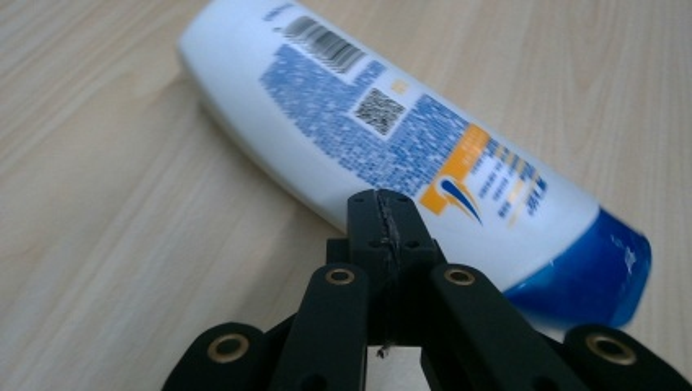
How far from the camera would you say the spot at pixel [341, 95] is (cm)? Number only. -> 11.9
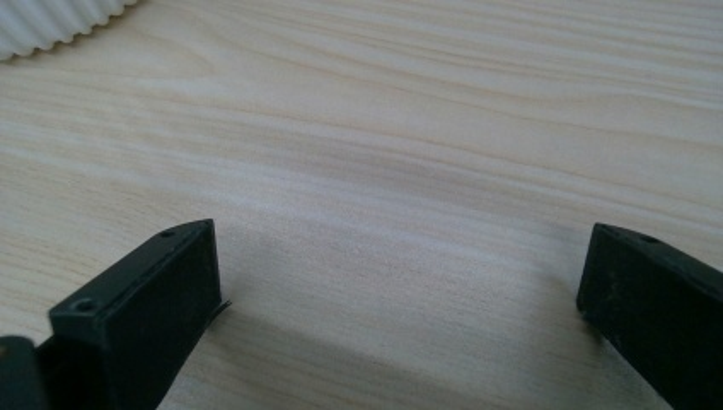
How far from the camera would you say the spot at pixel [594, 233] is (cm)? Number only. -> 9.1
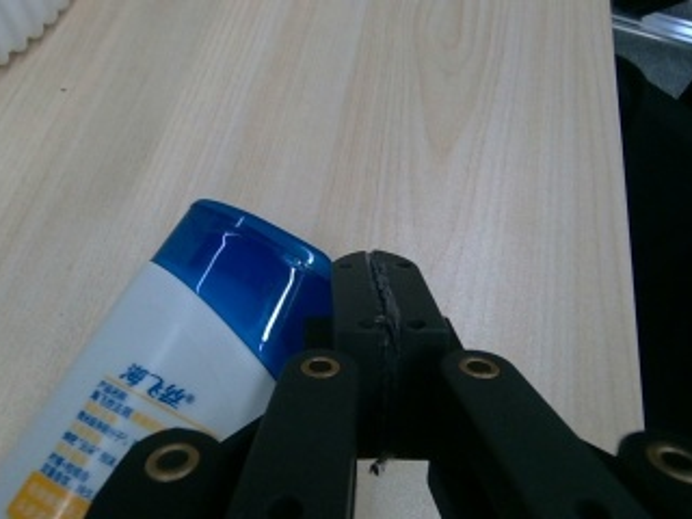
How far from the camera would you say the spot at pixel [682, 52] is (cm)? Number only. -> 121.7
